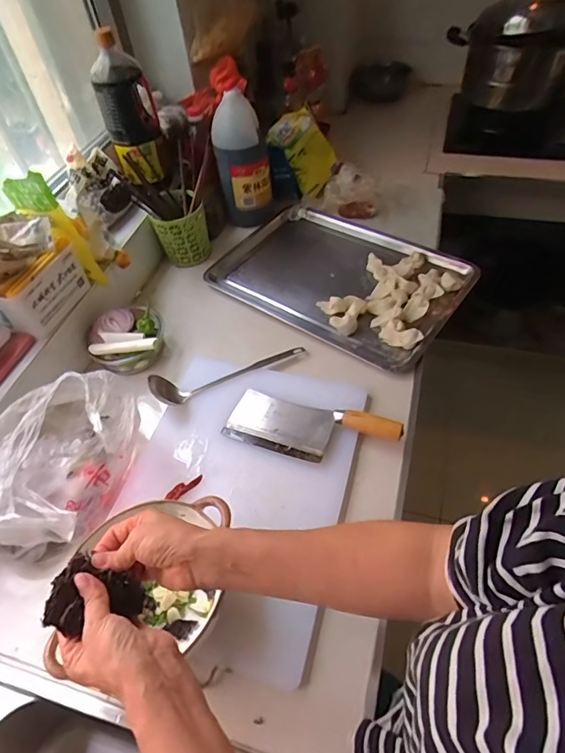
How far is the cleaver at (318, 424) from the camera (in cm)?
71.0
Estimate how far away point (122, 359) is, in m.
0.81
